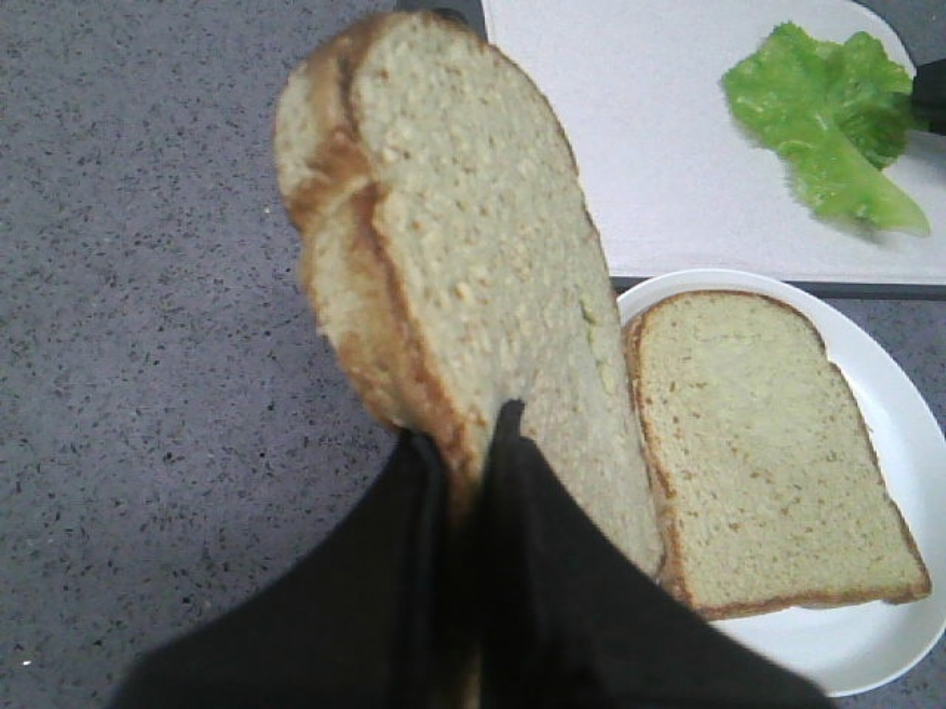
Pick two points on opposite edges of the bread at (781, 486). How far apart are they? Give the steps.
True span ≈ 13.3 cm
Opposite edges: (753, 294), (799, 603)
Span in the image = √((799 − 753)² + (603 − 294)²) = 312 px
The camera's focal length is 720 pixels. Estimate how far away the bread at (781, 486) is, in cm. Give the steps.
Depth = focal length × true span / span in the image = 720 × 13.3 / 312 = 30.7 cm
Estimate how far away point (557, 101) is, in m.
0.405
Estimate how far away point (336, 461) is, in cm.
28.6
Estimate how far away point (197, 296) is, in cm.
30.7
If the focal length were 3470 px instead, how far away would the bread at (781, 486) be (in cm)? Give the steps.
Depth = focal length × true span / span in the image = 3470 × 13.3 / 312 = 147.9 cm
